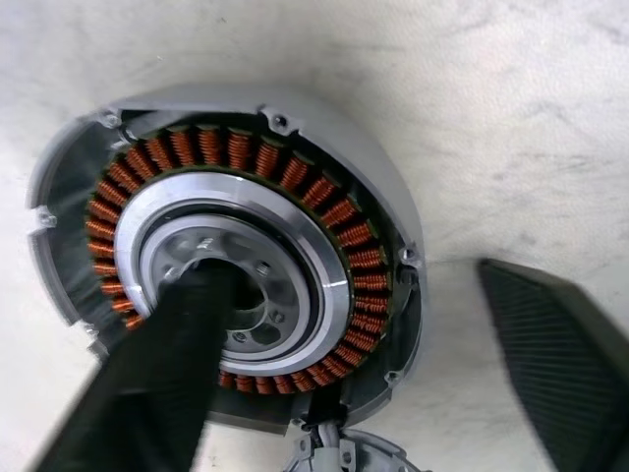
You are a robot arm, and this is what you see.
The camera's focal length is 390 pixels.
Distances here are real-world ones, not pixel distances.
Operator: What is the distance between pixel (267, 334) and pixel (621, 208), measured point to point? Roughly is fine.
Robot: Roughly 4 in
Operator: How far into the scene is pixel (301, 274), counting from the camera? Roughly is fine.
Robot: Roughly 3 in
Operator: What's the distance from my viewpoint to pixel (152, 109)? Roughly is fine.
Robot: Roughly 3 in
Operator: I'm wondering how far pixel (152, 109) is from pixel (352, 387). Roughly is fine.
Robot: Roughly 3 in
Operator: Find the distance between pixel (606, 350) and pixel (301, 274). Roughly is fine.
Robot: Roughly 2 in
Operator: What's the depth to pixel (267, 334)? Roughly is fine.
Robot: Roughly 4 in
